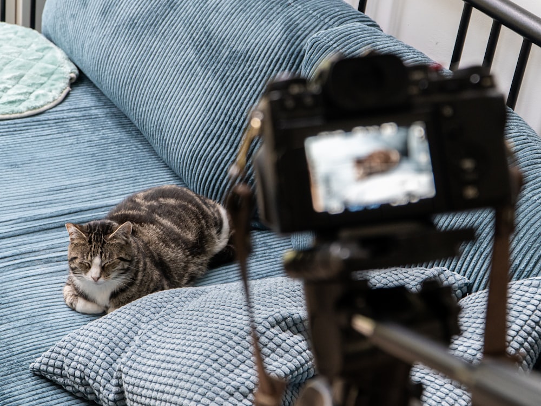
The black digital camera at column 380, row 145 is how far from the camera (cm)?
49.8
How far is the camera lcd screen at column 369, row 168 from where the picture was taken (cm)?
49.9
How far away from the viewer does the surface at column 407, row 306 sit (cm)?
50.0
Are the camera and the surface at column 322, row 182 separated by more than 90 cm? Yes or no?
No.
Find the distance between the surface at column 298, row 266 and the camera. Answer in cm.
48.8
